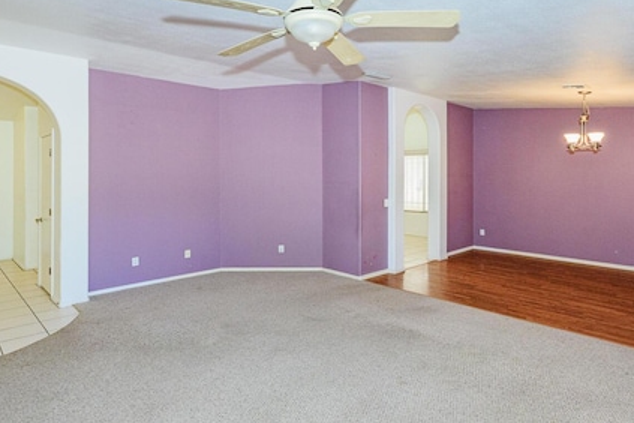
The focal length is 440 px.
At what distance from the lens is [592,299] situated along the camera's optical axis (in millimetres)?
5179

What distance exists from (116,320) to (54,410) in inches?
62.3

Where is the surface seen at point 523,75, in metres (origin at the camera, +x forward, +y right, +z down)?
(4.55, 2.22, -1.46)

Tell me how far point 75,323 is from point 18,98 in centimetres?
329

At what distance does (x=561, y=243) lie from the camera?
284 inches

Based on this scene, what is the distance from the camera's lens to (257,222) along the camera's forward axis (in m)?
6.31

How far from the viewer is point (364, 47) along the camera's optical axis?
12.4 feet

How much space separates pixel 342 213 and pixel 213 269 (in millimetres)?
1977

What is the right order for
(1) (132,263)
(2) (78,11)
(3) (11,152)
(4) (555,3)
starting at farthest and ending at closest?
(3) (11,152), (1) (132,263), (2) (78,11), (4) (555,3)

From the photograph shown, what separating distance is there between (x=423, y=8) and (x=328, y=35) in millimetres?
940

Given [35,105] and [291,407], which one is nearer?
[291,407]

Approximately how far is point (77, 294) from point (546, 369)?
458 centimetres

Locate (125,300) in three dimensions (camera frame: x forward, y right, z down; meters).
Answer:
(5.04, -2.08, 0.95)

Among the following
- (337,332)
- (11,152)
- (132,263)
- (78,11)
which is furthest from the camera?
(11,152)

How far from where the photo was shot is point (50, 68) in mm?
4505

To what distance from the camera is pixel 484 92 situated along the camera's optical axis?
5807 millimetres

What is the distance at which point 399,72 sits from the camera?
485cm

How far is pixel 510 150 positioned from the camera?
25.0 feet

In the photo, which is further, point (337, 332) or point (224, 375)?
point (337, 332)

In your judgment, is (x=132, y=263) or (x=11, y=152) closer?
(x=132, y=263)

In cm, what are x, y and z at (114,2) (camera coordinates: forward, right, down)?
(280, -130, -136)

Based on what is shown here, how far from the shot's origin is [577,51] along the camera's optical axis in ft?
11.5

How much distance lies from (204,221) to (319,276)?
5.75ft
